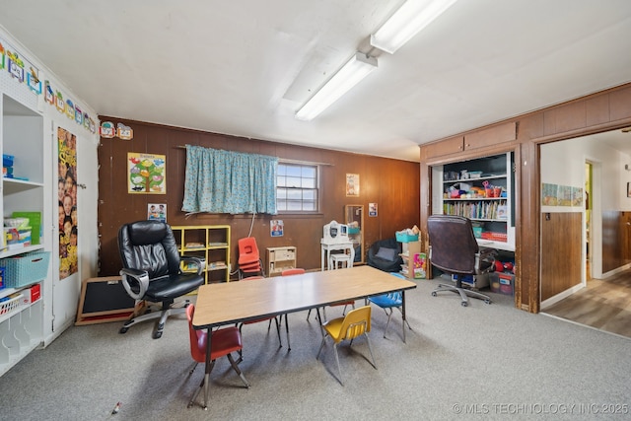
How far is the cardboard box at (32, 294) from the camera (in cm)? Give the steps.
Opposite edges: (31, 285), (31, 303)
Actual span ≈ 15.2 cm
Span in pixels = 303 - 285 = 18 px
Focal length ≈ 240 px
Distance from the camera = focal length · actual span / span in pixels = 240 · 15.2 / 18 = 202.7 cm
